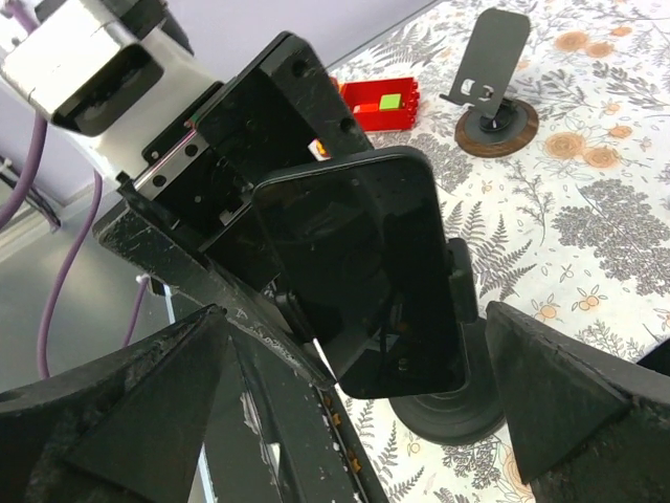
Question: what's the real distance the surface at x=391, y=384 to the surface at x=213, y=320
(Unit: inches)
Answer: approx 4.8 in

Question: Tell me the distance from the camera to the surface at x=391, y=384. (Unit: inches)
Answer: 9.0 in.

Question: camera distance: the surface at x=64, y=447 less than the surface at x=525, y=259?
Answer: yes

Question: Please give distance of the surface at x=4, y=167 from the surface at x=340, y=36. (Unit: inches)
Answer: About 23.0 in, straight-line.

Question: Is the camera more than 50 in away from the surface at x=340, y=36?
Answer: no

